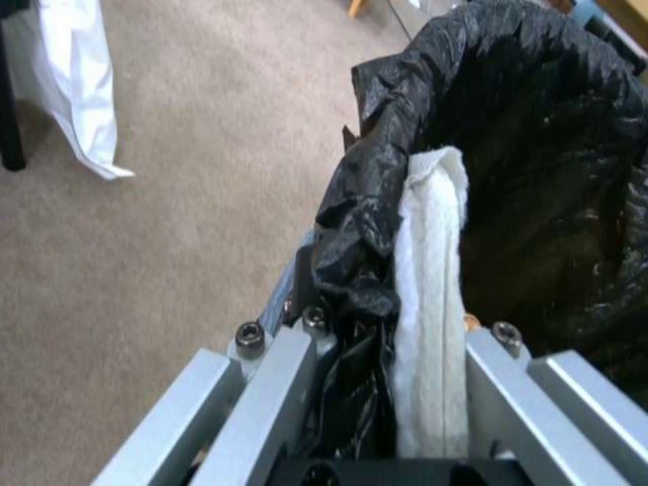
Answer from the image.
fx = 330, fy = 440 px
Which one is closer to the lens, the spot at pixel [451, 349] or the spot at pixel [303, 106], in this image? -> The spot at pixel [451, 349]
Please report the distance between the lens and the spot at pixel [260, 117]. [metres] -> 0.812 metres
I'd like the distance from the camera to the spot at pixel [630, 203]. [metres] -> 0.176 metres
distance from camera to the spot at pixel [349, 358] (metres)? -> 0.093 metres
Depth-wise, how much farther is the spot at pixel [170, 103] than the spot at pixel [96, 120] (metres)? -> 0.205 metres
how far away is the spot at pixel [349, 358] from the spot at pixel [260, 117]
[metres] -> 0.779 metres
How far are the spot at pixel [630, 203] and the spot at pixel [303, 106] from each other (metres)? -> 0.828 metres
